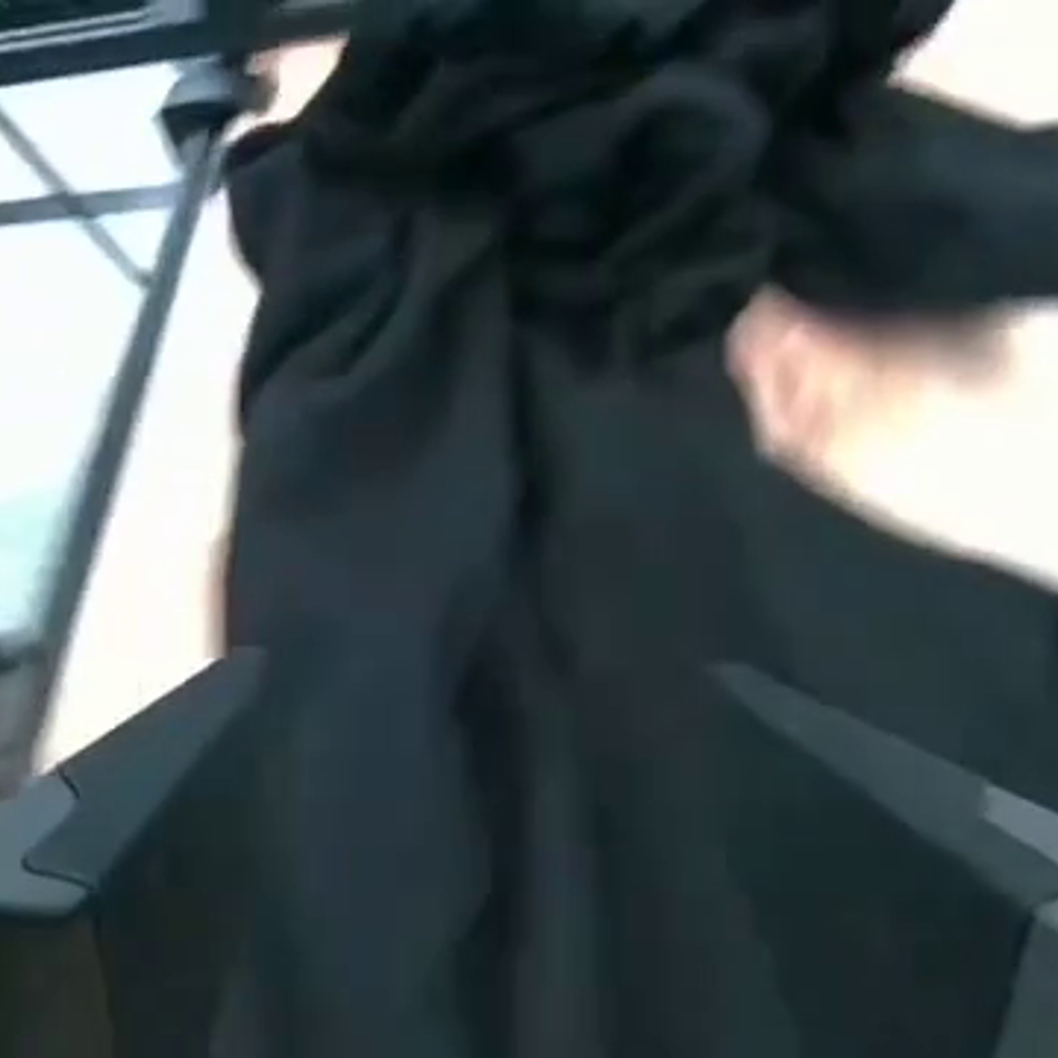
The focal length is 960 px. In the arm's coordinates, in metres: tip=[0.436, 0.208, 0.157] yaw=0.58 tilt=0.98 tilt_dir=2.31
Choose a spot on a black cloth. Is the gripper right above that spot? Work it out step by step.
Black cloth: pixel (556, 171)
Where the gripper would land: (592, 955)
Error right in the image: about 0.019 m, ignoring height (the point only appears left of the landing spot because of the viewpoint)
Error up in the image: about 0.242 m
Image right, in the arm's axes = (cos(yaw), sin(yaw)) = (cos(0.58), sin(0.58)) = (0.836, 0.548)
Image up, in the arm's axes = (-sin(yaw), cos(yaw)) = (-0.548, 0.836)
Move = error right * image right + error up * image up = 0.019 * (0.836, 0.548) + 0.242 * (-0.548, 0.836) = (-0.117, 0.213) m
New position = tip + move = (0.436, 0.208) + (-0.117, 0.213) = (0.319, 0.421) m
Length of the move = sqrt((-0.117)^2 + 0.213^2) = 0.243 m
Lined up (within 0.02 m)? 0.243 >= 0.02, so no
